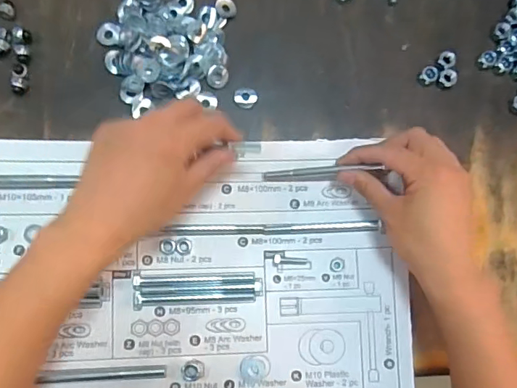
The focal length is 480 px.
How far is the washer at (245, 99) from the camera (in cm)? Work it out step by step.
Opposite edges: (233, 98), (258, 98)
Real size ≈ 2.3 cm
Size in the image = 258 - 233 = 25 px
Distance from the camera = focal length · real size / size in the image = 480 · 2.3 / 25 = 44.2 cm
